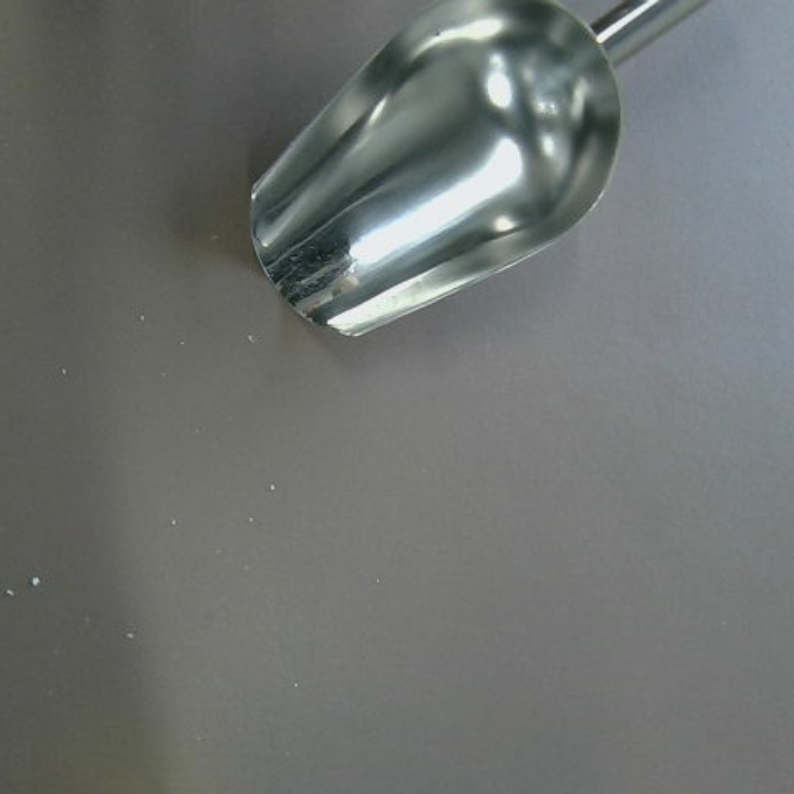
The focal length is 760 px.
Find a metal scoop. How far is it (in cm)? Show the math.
Pixel: (447, 159)
Edges: (392, 39), (568, 228)
Span in pixels = sqrt((568 - 392)^2 + (228 - 39)^2) = 258 px
Physical span: about 9.9 cm
Distance = focal length * physical span / span in pixels = 760 * 9.9 / 258 = 29.2 cm
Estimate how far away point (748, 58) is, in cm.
33.6
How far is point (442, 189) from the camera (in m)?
0.295
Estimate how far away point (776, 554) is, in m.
0.354
